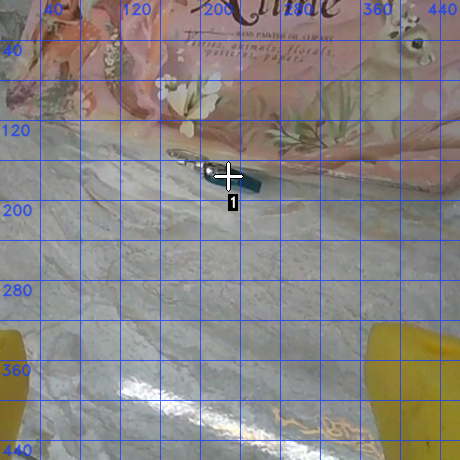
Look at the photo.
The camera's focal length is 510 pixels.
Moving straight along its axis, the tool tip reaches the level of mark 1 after 19cm.
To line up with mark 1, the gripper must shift right.
